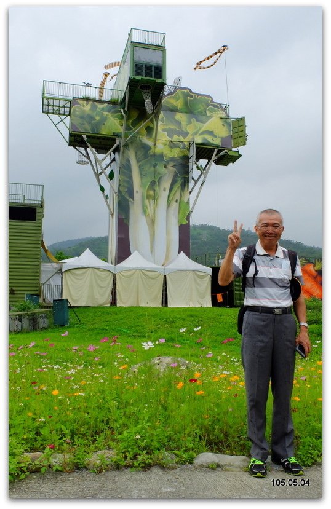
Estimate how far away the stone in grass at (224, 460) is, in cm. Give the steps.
Edge pixels: (194, 459), (248, 464)
Actual span ~ 32.5 cm
Apparent span = sqrt((248 - 194)**2 + (464 - 459)**2) = 54 px
Focal length ~ 430 px
Depth = focal length * actual span / apparent span = 430 * 32.5 / 54 = 258.8 cm
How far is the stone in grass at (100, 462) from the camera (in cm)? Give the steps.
Edge pixels: (85, 463), (115, 457)
Actual span ~ 17.9 cm
Apparent span = sqrt((115 - 85)**2 + (463 - 457)**2) = 31 px
Depth = focal length * actual span / apparent span = 430 * 17.9 / 31 = 248.3 cm
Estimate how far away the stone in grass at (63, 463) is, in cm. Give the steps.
Edge pixels: (50, 462), (74, 462)
Actual span ~ 13.9 cm
Apparent span = 74 - 50 = 24 px
Depth = focal length * actual span / apparent span = 430 * 13.9 / 24 = 249.0 cm
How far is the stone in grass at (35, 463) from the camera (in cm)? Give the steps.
Edge pixels: (19, 460), (47, 460)
Actual span ~ 16.2 cm
Apparent span = 47 - 19 = 28 px
Depth = focal length * actual span / apparent span = 430 * 16.2 / 28 = 248.8 cm
